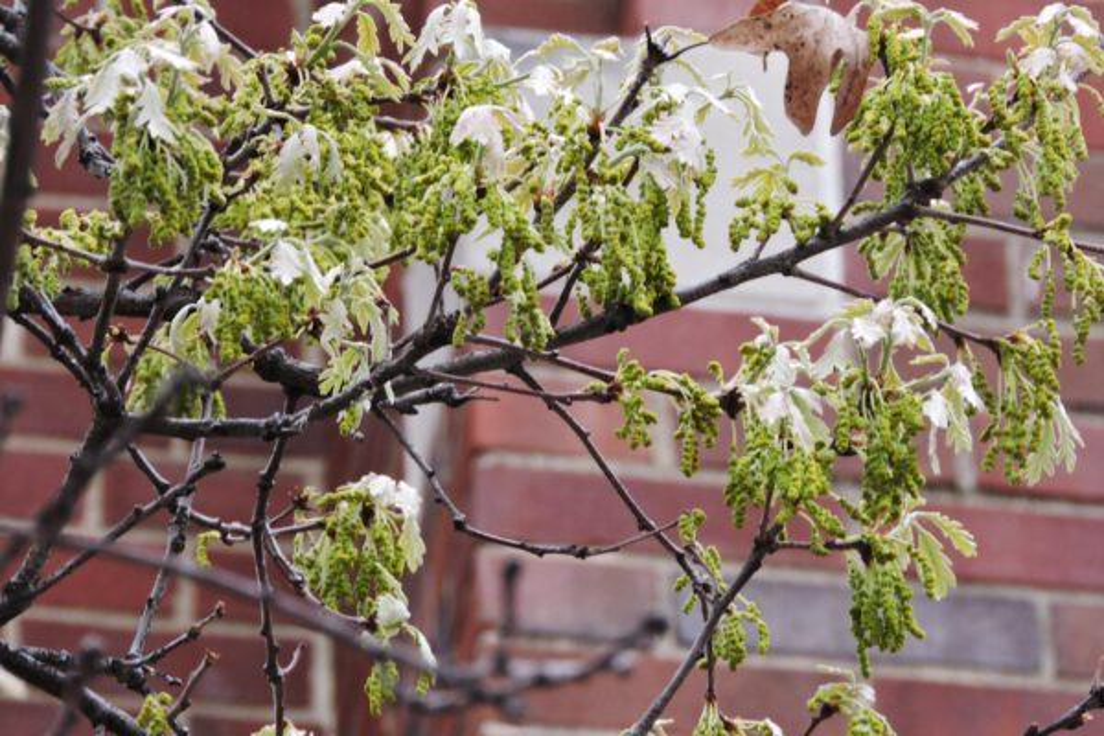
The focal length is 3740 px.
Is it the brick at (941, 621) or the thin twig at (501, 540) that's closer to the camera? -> the thin twig
